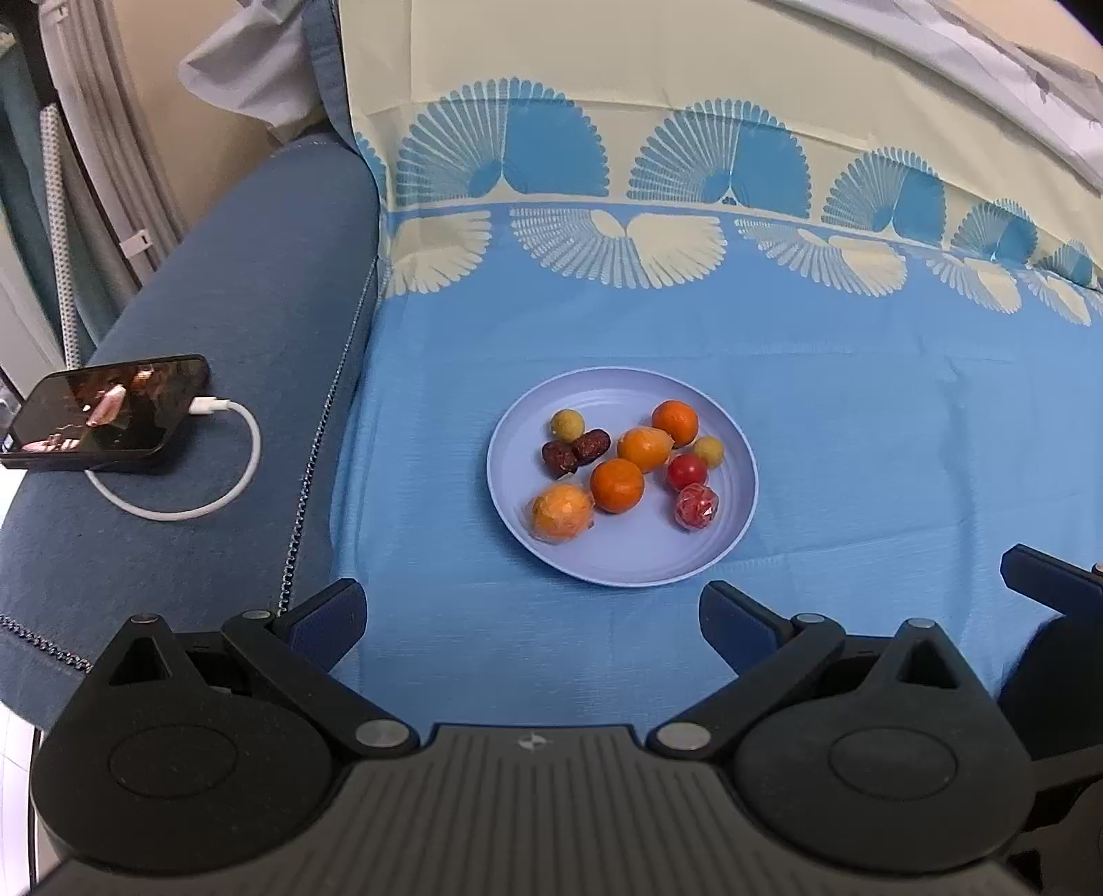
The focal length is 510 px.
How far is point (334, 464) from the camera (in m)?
0.380
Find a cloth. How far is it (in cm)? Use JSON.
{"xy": [861, 428], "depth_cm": 40.4}
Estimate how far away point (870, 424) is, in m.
0.406
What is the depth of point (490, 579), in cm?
33.5
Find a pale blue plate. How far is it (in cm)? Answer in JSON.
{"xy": [730, 523], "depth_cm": 34.5}
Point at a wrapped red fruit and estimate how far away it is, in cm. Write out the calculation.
Pixel: (697, 506)
Opposite edges: (696, 482), (696, 530)
Apparent size = 530 - 482 = 48 px
Physical size ≈ 3.3 cm
Depth = focal length · physical size / apparent size = 510 · 3.3 / 48 = 35.1 cm
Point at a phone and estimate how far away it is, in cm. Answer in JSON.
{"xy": [103, 411], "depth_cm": 21.1}
